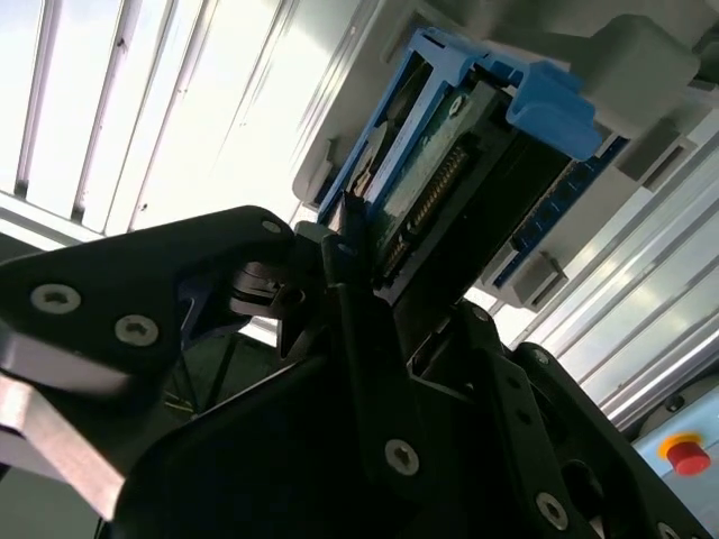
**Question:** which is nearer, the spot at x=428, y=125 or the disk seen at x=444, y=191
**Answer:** the disk seen at x=444, y=191

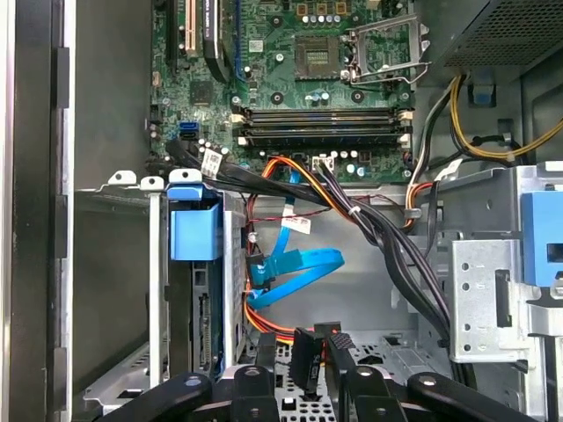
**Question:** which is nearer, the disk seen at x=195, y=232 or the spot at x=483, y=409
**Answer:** the spot at x=483, y=409

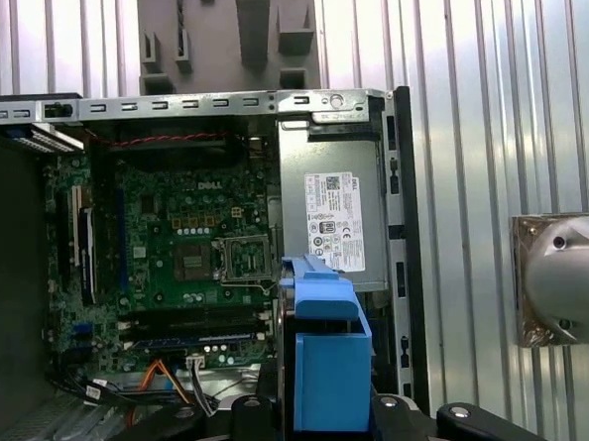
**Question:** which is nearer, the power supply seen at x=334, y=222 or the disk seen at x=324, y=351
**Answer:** the disk

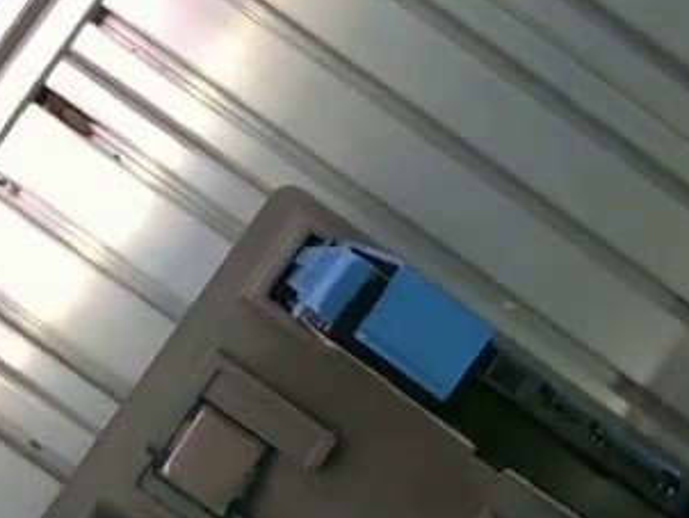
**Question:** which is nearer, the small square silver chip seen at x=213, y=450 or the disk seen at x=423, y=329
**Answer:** the disk

